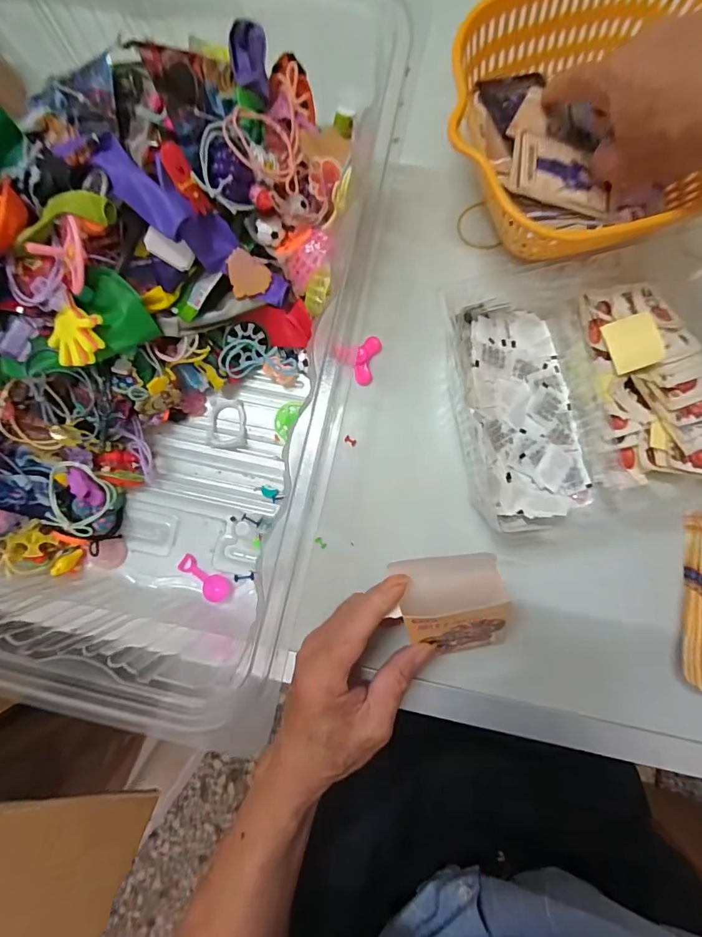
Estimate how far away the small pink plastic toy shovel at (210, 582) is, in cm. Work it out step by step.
Opposite edges: (178, 563), (230, 597)
Actual size ≈ 5.1 cm
Size in the image = √((230 − 178)² + (597 − 563)²) = 62 px
Focal length ≈ 440 px
Depth = focal length × actual size / size in the image = 440 × 5.1 / 62 = 36.2 cm
